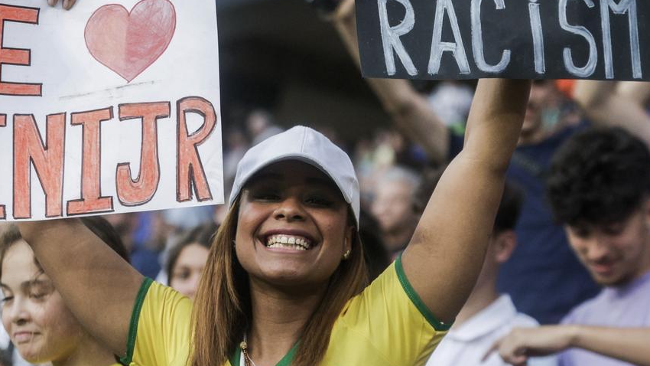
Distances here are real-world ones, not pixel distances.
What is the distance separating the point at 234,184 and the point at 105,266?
1.22ft

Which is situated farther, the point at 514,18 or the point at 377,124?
the point at 377,124

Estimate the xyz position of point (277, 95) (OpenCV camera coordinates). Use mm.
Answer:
(-540, -989, 14193)

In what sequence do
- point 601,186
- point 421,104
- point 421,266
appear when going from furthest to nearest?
point 421,104, point 601,186, point 421,266

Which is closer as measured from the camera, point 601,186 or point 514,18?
point 514,18

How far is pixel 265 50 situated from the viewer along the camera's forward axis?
46.2 ft

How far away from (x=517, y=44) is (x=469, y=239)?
0.46m

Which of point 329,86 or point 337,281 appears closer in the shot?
point 337,281

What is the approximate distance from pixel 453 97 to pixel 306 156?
230 inches

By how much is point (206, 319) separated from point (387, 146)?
760cm

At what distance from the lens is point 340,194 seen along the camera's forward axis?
3.02 metres

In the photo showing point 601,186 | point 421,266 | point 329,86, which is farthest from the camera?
point 329,86

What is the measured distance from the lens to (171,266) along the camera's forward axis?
193 inches

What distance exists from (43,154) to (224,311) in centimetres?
62

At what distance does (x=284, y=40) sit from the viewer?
13.9 metres

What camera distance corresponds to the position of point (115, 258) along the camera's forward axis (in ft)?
10.1

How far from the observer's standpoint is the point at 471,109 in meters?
2.97

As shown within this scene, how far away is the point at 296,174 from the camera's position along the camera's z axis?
3.00 metres

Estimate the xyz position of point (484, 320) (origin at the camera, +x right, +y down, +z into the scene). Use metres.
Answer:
(0.56, 0.48, 4.34)

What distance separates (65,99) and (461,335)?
1755 millimetres

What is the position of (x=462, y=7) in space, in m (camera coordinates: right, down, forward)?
(0.32, -0.41, 2.91)

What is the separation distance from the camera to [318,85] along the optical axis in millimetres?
15270

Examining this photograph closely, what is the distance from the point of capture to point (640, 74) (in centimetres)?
287
